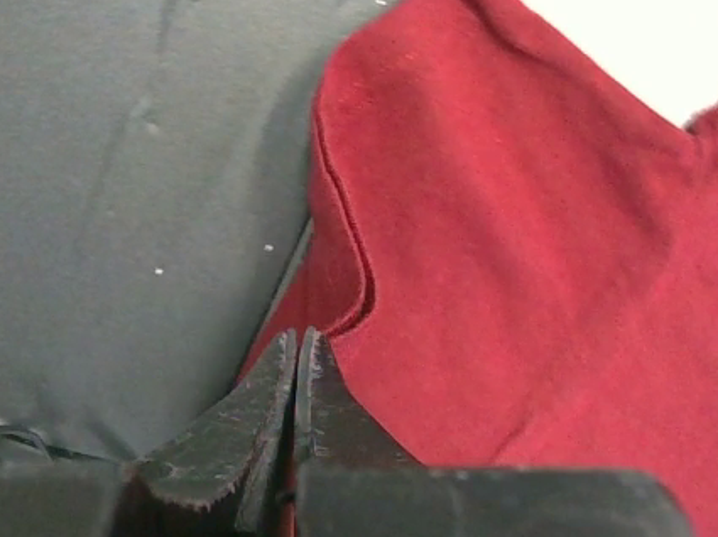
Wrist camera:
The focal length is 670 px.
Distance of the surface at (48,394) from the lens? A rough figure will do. I'd say 22 centimetres.
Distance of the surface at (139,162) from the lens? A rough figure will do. I'd say 20 centimetres.
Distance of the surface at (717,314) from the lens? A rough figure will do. I'd say 24 centimetres.
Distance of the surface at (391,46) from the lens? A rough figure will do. I'd say 20 centimetres.
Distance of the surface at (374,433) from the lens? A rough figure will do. I'd say 9 centimetres.
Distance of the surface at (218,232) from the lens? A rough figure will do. I'd say 21 centimetres.
